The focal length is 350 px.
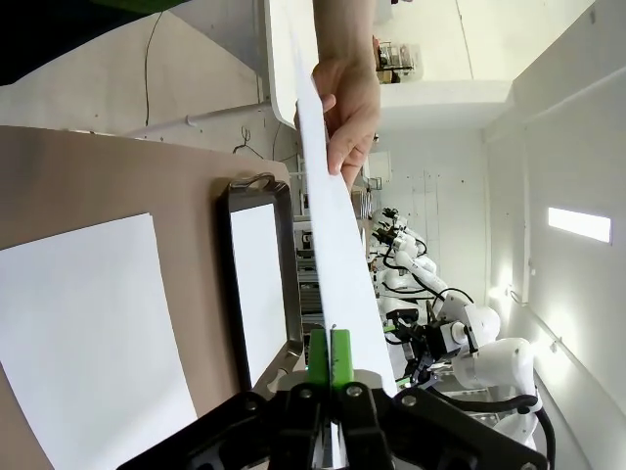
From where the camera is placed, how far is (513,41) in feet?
10.86

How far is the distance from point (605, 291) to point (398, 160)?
3.35m

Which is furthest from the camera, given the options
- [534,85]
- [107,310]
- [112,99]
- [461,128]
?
[461,128]

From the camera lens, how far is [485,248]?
4.71 metres

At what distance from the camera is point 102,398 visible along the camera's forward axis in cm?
25.8

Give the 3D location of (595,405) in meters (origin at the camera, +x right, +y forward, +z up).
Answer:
(2.194, 1.865, -1.285)

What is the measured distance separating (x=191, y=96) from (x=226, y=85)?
0.49 metres

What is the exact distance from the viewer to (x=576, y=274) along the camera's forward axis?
2.39 meters

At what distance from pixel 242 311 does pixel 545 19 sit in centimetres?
488.4

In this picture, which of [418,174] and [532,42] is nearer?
[532,42]

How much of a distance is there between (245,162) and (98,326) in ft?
1.29

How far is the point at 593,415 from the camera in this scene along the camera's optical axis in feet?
6.11

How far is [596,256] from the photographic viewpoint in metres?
2.08

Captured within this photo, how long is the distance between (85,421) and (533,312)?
4065mm

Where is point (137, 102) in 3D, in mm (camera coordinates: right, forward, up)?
(-790, 1394, 622)

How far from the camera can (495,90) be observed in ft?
11.10

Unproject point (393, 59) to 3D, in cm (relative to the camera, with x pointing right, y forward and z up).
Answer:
(99.7, 383.0, 217.8)

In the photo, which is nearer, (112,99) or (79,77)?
(79,77)

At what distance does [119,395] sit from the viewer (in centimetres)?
28.1

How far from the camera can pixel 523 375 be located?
56.1cm

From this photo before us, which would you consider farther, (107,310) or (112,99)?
(112,99)

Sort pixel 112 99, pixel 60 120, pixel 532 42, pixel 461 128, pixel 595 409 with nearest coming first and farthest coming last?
pixel 60 120 < pixel 112 99 < pixel 595 409 < pixel 532 42 < pixel 461 128

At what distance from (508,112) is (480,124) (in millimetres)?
710
